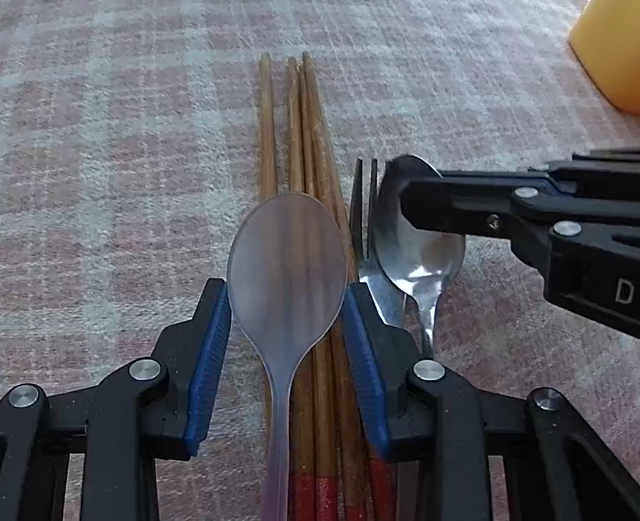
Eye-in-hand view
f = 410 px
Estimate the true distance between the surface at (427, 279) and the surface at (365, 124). approximately 7.6 centimetres
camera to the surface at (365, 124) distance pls approximately 17.9 centimetres
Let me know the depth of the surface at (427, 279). approximately 15.3 centimetres
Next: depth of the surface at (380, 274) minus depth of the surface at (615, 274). approximately 8.0 centimetres
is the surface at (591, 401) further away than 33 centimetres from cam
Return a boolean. false
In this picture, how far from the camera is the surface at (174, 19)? approximately 17.4 centimetres
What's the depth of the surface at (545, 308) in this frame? approximately 17.1 centimetres
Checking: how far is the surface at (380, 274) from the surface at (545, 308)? approximately 8.7 centimetres
